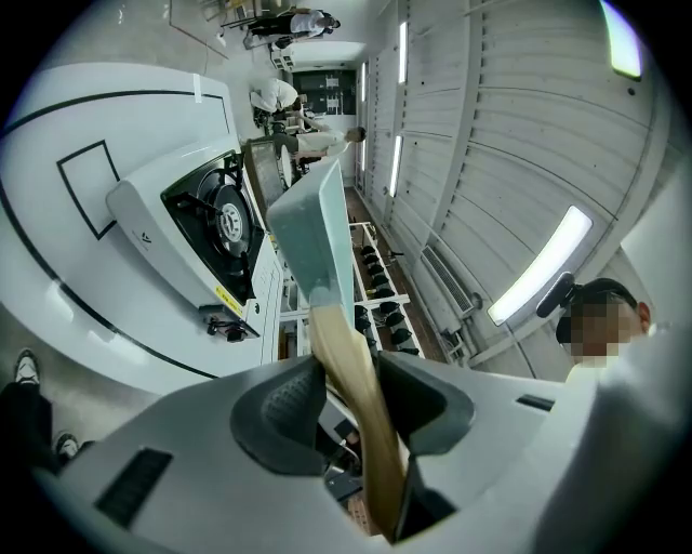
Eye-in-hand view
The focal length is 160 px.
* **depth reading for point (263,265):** 36.7 cm.
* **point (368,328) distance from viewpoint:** 184.2 cm.
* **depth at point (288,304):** 197.4 cm.
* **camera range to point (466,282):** 208.9 cm.
